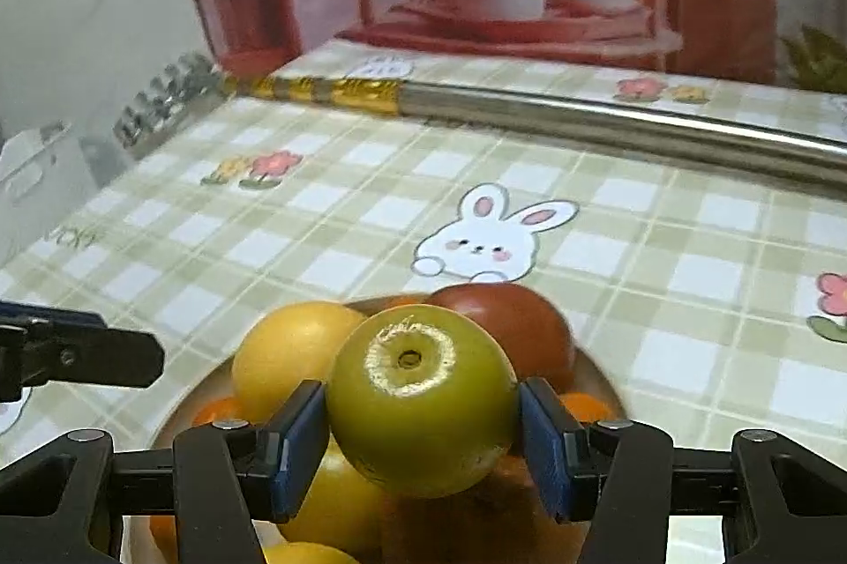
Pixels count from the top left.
Quick check: width of the green apple? No need to be exact. Tell me briefly. -> To fit around the green apple, the fingers should spread 4 centimeters.
I'd like the distance from the camera to the green apple. No need to be exact. Tell me briefly. -> In camera coordinates, the green apple has a depth of 13 centimeters.
